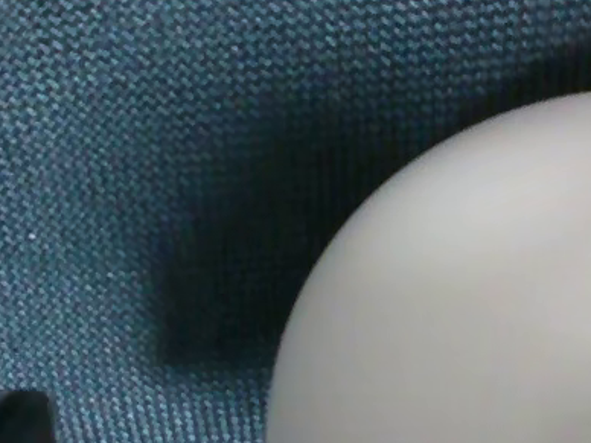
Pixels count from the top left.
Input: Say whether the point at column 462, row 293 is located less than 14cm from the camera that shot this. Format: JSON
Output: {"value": true}
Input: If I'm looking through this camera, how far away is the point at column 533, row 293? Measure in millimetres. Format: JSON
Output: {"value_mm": 93}
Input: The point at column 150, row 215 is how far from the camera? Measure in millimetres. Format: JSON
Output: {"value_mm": 140}
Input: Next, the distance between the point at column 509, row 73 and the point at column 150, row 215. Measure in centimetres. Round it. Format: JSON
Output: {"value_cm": 6}
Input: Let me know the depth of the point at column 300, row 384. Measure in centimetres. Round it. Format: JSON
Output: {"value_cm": 11}
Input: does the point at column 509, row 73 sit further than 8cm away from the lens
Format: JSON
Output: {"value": true}
